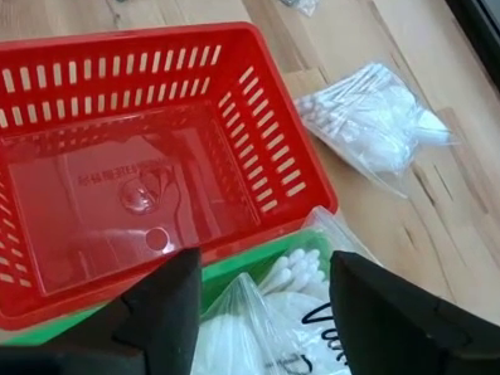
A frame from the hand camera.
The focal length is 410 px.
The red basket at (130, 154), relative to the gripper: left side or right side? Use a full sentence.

Compared with the jaws, the red basket at (130, 154) is off to the left.

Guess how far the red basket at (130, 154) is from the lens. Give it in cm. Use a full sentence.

The camera's distance to the red basket at (130, 154) comes out to 23.1 cm.

